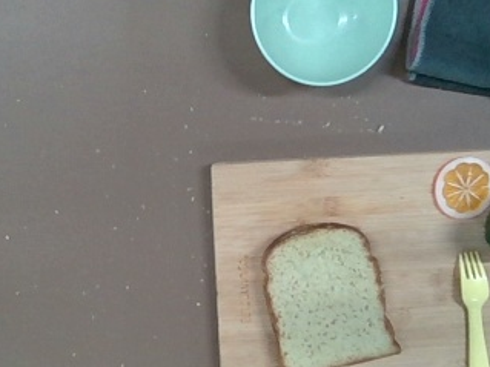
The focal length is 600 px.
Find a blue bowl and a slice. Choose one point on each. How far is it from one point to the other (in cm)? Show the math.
Blue bowl: pixel (326, 6), depth: about 52.1 cm
Slice: pixel (326, 298), depth: about 55.2 cm
Offset across the image: about 26.2 cm
Depth offset = 55.2 - 52.1 = 3.1 cm
Total distance = sqrt(offset across the image^2 + depth offset^2) = sqrt(26.2^2 + 3.1^2) = 26.4 cm
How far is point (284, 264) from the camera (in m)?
0.546
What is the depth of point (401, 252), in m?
0.562
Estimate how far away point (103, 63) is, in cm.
54.4
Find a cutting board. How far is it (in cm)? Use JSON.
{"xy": [380, 195], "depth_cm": 55.2}
